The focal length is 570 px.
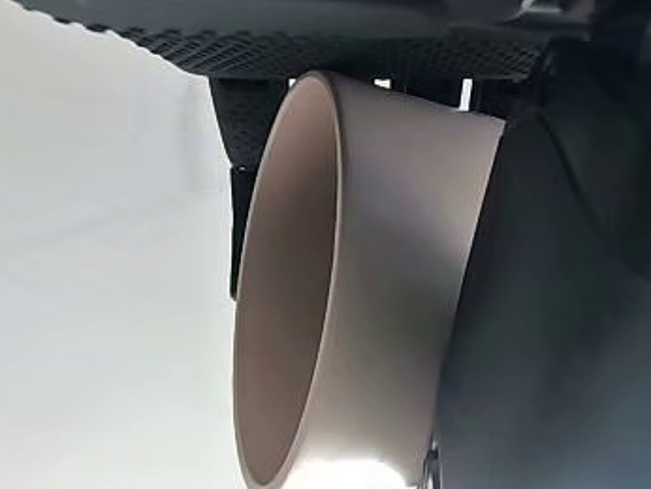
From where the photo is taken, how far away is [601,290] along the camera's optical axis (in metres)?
0.059

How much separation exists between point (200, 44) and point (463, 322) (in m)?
0.066

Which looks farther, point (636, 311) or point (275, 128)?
point (275, 128)

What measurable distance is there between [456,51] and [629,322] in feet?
0.203

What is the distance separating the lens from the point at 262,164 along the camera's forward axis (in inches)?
5.62

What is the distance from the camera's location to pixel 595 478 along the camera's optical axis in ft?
0.223

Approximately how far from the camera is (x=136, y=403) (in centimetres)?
79.0

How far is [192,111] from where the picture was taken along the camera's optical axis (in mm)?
1045

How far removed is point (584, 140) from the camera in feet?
0.181

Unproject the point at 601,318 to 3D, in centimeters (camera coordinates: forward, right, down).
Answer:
(6.0, 3.0, 0.8)

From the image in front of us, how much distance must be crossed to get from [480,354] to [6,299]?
806 millimetres

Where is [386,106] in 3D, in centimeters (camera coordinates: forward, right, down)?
(10.1, 1.1, -2.5)

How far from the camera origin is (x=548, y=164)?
2.35 inches

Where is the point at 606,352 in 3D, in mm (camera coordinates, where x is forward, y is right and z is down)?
(61, 31, 12)

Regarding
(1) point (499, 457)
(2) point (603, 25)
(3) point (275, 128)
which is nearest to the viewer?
(2) point (603, 25)

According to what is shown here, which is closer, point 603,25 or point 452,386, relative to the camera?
point 603,25

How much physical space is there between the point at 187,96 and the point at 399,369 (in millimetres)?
1034

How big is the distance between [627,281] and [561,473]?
0.090 ft

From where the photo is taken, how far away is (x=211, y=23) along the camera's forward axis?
0.222 feet

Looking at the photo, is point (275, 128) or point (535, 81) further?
point (275, 128)

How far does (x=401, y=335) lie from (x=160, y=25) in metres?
0.058

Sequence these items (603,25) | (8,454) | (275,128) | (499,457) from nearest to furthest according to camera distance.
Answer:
(603,25)
(499,457)
(275,128)
(8,454)

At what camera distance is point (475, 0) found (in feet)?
0.191
